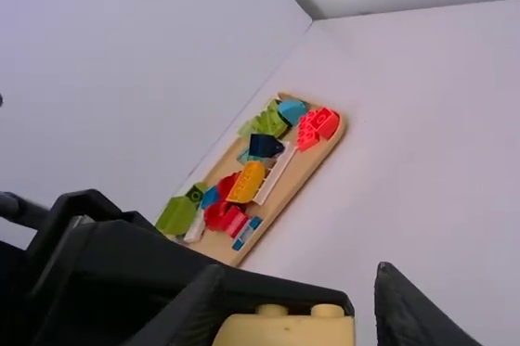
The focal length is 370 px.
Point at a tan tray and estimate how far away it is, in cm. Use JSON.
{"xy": [215, 244], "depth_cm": 51.1}
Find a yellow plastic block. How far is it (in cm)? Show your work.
Pixel: (248, 183)
Opposite edges: (237, 202), (260, 161)
Apparent span = √((260 - 237)² + (202 - 161)²) = 47 px
Physical span ≈ 6.4 cm
Distance = focal length × physical span / apparent span = 370 × 6.4 / 47 = 50.4 cm
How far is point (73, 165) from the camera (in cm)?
66.7
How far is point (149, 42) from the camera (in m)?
0.685
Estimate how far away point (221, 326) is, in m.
0.090
